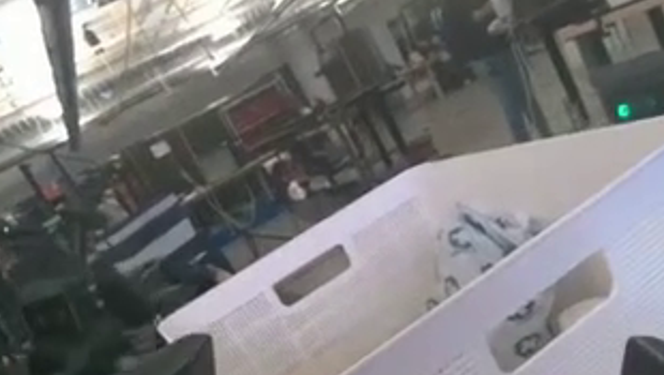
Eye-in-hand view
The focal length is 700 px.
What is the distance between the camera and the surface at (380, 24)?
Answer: approx. 17 ft
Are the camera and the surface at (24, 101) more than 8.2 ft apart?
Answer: yes
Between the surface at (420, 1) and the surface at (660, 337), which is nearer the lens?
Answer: the surface at (660, 337)
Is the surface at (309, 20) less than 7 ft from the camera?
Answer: no
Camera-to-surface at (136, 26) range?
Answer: approx. 17 ft
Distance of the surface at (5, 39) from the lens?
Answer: approx. 16 ft
